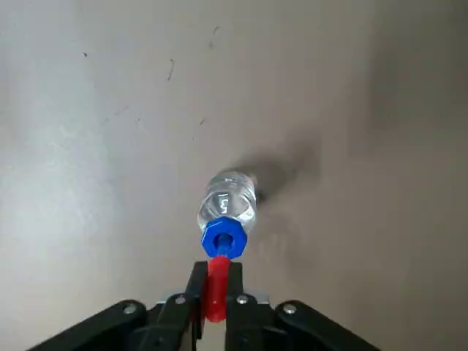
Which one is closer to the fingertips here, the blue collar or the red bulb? Go with the red bulb.
